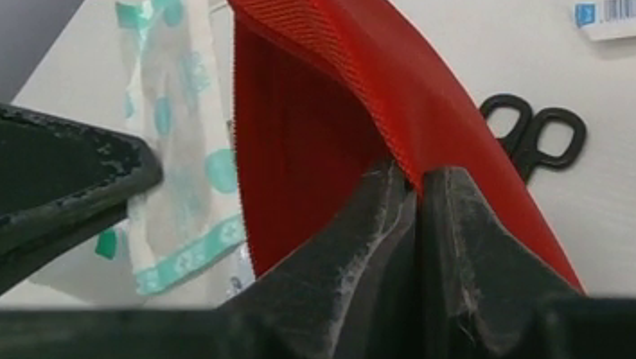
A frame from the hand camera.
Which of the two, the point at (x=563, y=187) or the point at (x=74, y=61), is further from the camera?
The point at (x=74, y=61).
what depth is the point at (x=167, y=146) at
Approx. 19.3 cm.
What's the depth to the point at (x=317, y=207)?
Approx. 18.1 cm.
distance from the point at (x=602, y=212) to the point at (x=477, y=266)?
Approx. 28.9 cm.
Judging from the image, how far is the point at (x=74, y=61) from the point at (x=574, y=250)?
Approx. 41.1 cm.
